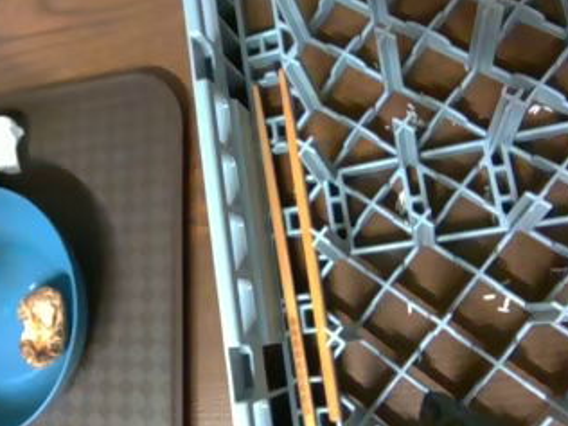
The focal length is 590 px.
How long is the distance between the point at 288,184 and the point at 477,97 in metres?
0.13

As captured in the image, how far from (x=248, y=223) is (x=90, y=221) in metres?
0.16

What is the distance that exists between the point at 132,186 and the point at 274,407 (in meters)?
0.21

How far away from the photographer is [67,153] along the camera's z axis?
477 millimetres

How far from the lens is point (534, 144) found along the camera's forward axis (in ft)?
1.27

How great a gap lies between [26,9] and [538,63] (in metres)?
0.42

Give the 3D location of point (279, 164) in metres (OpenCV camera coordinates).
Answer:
(-0.005, -0.034, 0.420)

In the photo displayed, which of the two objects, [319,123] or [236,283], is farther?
[319,123]

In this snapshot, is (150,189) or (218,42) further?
(150,189)

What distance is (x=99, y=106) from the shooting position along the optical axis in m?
0.48

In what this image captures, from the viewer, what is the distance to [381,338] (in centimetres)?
39.2

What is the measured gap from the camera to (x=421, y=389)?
14.73 inches

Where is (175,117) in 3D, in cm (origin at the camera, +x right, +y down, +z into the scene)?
(-8.6, -7.5, 45.7)

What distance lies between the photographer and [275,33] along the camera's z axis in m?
0.43

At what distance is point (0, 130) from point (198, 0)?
22.9cm

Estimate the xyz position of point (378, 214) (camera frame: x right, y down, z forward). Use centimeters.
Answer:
(5.9, 0.2, 40.1)

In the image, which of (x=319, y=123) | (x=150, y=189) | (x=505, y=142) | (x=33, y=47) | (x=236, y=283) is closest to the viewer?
(x=236, y=283)

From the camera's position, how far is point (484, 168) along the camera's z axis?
38.7 cm

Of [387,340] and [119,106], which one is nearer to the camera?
[387,340]

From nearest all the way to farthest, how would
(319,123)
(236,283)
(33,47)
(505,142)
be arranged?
1. (236,283)
2. (505,142)
3. (319,123)
4. (33,47)

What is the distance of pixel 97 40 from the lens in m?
0.49

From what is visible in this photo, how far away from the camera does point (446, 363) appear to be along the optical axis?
38.2 cm

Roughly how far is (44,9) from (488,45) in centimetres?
37.6
